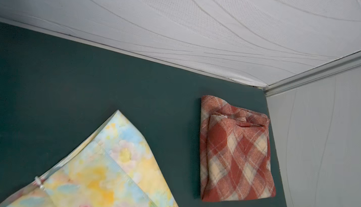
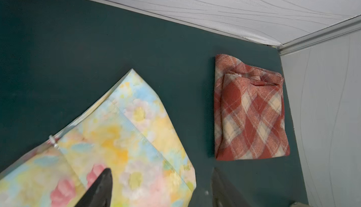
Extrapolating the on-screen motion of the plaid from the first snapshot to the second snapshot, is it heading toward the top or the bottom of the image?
The top.
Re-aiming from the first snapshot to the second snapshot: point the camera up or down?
Down.
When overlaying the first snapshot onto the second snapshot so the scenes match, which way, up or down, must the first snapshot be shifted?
Up.
